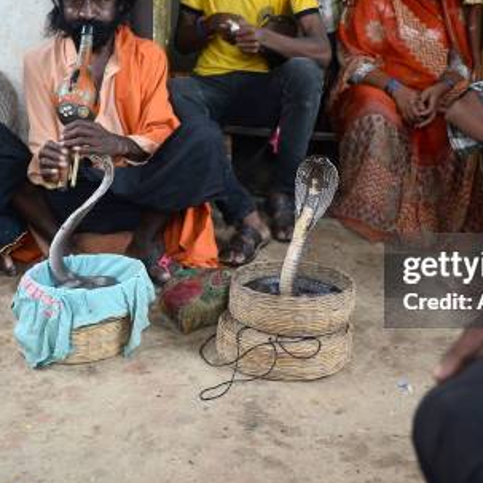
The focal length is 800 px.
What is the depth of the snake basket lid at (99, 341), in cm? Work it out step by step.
Edge pixels: (60, 362), (125, 345)
Real span ≈ 22.1 cm
Span in pixels = √((125 - 60)² + (362 - 345)²) = 67 px
Distance = focal length × real span / span in pixels = 800 × 22.1 / 67 = 263.9 cm
